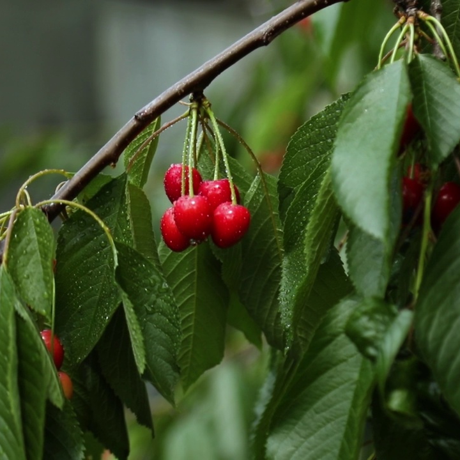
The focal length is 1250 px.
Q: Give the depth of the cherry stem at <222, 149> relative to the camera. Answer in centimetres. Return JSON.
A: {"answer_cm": 63.8}
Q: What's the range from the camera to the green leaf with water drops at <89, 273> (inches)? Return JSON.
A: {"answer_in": 25.1}
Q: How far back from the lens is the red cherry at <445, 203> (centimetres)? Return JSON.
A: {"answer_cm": 55.6}
